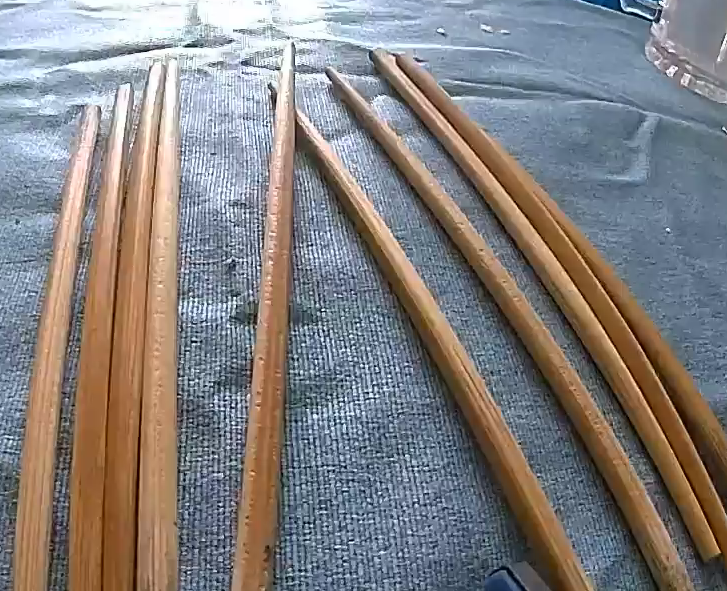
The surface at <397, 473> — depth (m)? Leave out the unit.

0.129

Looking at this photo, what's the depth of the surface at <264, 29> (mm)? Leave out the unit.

288

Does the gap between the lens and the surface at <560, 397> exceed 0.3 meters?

No

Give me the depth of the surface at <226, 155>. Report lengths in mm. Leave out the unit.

201

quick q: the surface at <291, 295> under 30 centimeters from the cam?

Yes

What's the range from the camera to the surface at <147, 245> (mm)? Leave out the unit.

162

